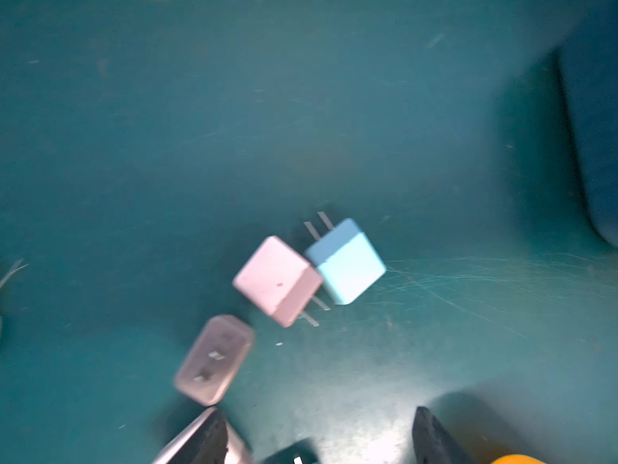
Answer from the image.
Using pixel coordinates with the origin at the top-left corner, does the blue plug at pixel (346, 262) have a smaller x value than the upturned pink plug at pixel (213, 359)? No
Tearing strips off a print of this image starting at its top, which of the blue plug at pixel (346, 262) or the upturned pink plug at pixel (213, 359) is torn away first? The blue plug
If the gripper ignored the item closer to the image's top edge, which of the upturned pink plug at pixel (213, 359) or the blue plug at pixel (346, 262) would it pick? The upturned pink plug
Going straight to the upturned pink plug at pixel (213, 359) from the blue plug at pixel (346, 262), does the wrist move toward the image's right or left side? Left
